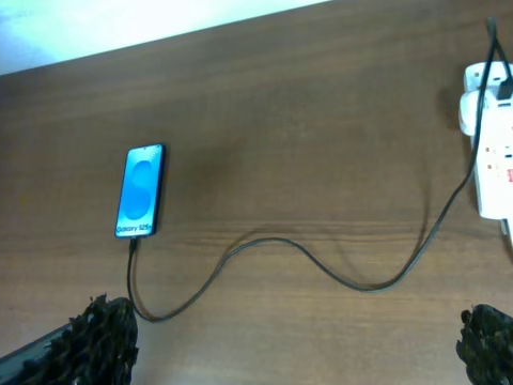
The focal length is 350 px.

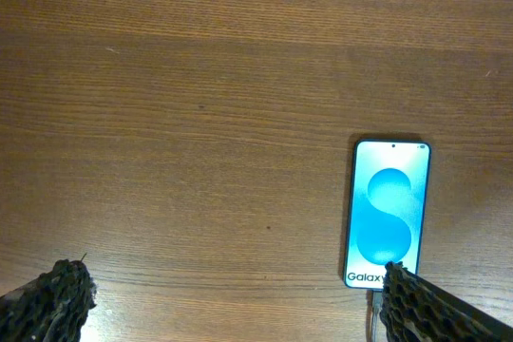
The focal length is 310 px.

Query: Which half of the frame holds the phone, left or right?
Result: right
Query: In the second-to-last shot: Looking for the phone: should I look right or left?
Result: left
